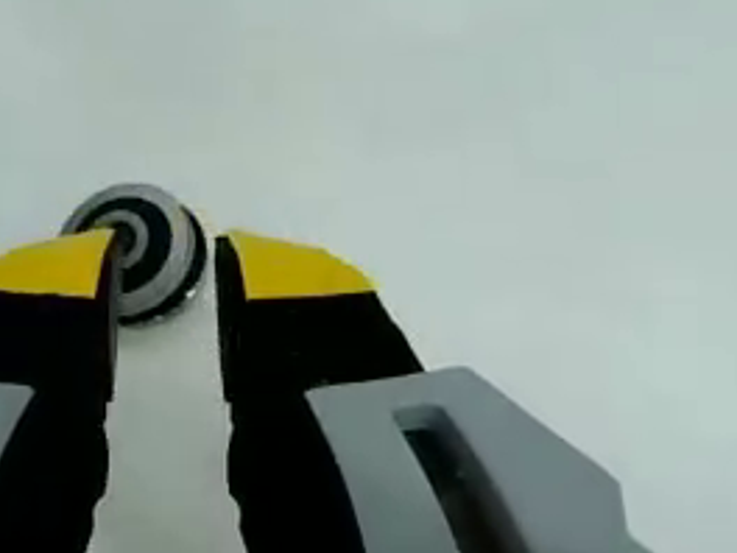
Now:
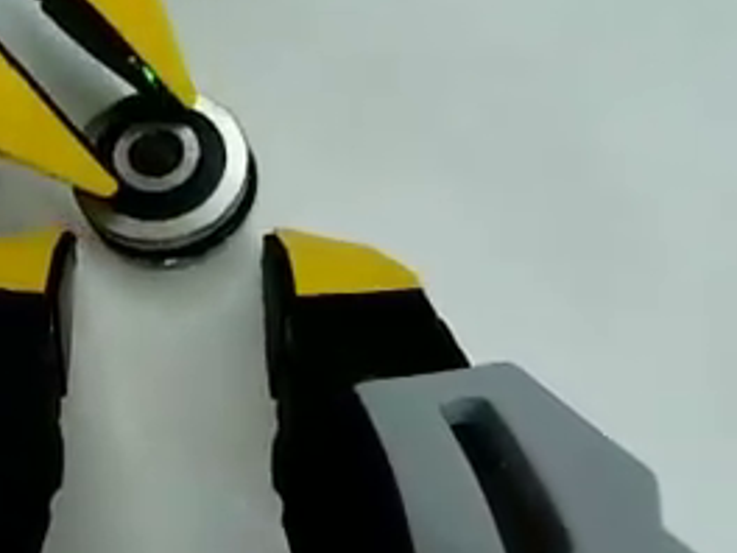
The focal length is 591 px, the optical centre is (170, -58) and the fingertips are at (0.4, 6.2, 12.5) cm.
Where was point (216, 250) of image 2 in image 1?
[178, 307]
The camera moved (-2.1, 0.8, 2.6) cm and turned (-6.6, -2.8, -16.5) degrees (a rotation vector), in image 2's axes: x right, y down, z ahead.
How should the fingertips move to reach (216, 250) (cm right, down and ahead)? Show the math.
Match in image 1: (178, 307)
Lens distortion: too large to triangulate
Depth by eye ~ 12.5 cm
Right of the camera ~ 1.1 cm
Down from the camera ~ 7.2 cm
From the fingertips = (right, down, depth) - fingertips = (1.1, 7.2, 12.5) - (0.4, 6.2, 12.5) = (0.7, 1.0, 0.0) cm
Would closing now pinch that exact spot? maybe
